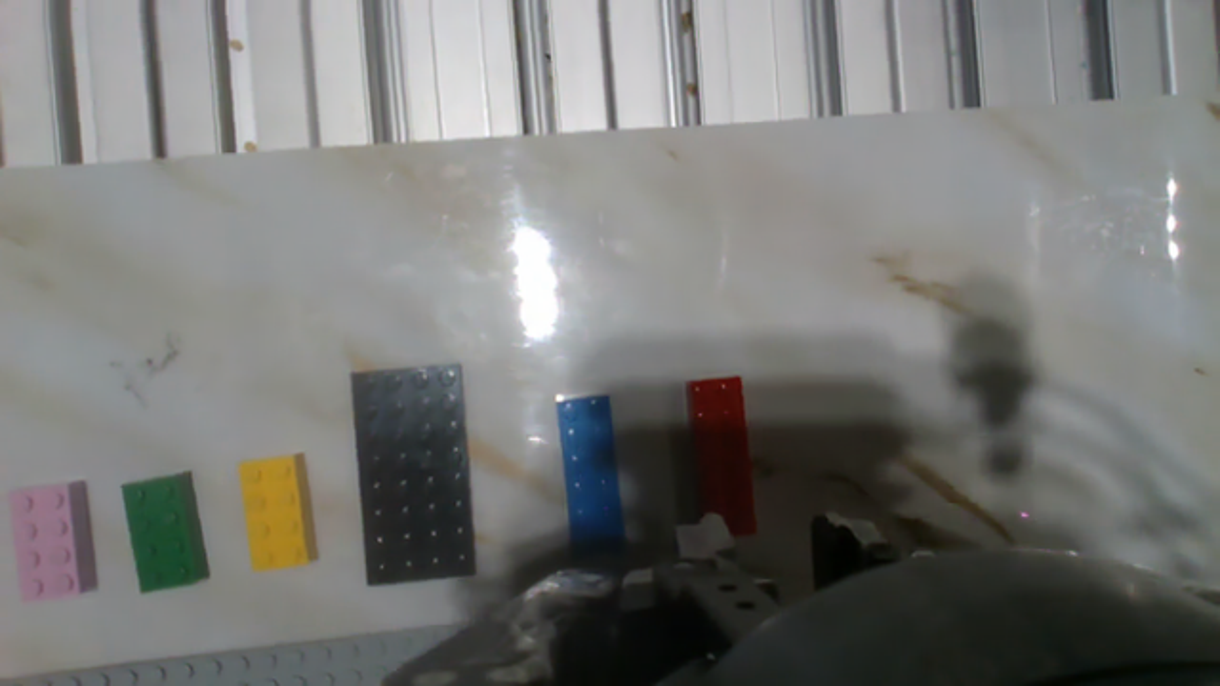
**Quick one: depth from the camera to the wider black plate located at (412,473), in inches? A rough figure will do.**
The wider black plate located at (412,473) sits 10 inches from the camera.

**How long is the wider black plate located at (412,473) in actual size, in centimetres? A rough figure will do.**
The real-world length of the wider black plate located at (412,473) comes to approximately 6 centimetres.

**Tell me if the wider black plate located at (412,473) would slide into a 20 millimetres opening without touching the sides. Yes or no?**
No.

